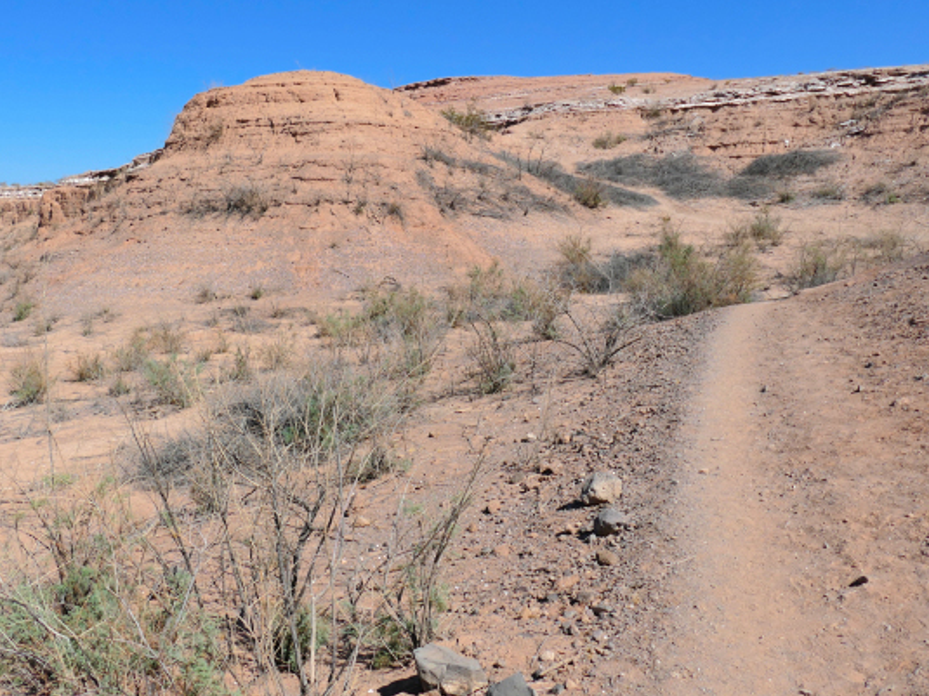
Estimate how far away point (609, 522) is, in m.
3.351
